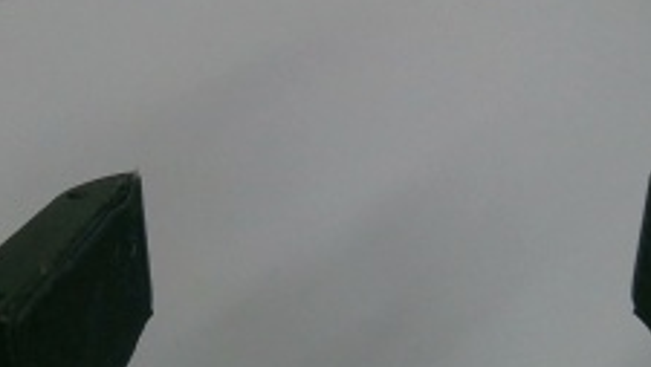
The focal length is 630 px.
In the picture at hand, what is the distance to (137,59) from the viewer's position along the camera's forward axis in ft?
0.741

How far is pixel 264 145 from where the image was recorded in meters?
0.206

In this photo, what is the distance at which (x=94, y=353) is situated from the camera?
0.080 m

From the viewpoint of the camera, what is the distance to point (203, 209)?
194 millimetres

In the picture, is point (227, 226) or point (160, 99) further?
point (160, 99)

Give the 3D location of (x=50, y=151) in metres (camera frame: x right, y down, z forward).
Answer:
(-0.090, -0.011, 0.206)

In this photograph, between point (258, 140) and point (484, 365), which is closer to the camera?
point (484, 365)

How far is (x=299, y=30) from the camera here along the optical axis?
0.232 metres

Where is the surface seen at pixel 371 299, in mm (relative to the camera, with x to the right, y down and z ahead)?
(13, 33, 179)

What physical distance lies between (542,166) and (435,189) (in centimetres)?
3.6

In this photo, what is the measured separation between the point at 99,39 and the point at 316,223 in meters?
0.112

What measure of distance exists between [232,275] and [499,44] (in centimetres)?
12.6

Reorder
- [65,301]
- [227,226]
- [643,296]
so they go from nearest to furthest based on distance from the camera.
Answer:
[65,301] → [643,296] → [227,226]

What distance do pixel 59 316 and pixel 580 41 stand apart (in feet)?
0.686

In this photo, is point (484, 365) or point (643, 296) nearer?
point (643, 296)

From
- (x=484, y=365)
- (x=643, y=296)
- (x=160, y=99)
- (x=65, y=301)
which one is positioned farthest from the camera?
(x=160, y=99)

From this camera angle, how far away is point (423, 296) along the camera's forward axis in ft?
0.587

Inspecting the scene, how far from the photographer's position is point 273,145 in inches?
8.11

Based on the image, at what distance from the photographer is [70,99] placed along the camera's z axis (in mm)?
217

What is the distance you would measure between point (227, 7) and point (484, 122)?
106mm

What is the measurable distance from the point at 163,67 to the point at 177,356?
10.4 cm

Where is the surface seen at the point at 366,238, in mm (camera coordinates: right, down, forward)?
(12, 16, 188)

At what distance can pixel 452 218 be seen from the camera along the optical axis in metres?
0.191
